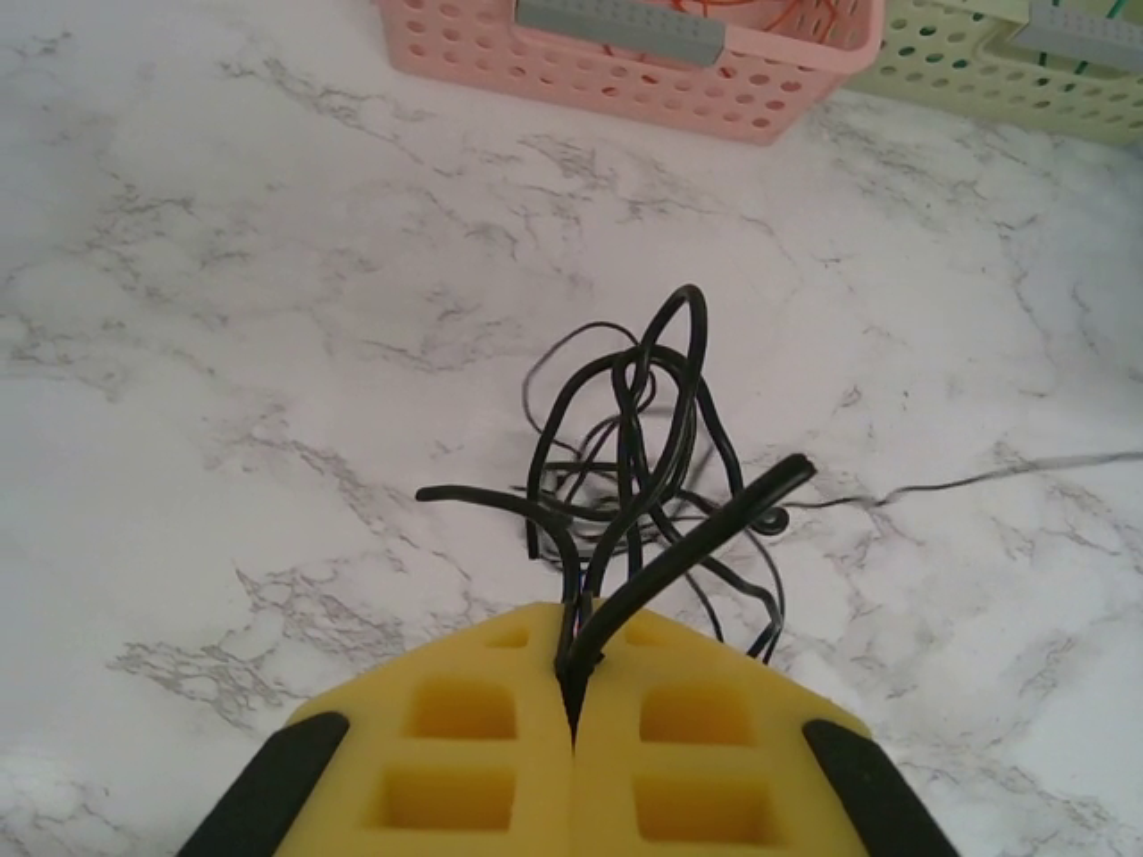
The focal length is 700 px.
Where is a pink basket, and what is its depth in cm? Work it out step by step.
Location: (763, 81)
Edge pixels: (408, 72), (856, 72)
Size in the image = 856 - 408 = 448 px
Physical size ≈ 19.9 cm
Distance from the camera = focal length · physical size / size in the image = 700 · 19.9 / 448 = 31.1 cm
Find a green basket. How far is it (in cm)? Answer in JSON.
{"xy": [947, 58], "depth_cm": 33.3}
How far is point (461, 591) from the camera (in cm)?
29.7
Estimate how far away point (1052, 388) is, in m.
0.362
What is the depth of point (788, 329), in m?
0.341
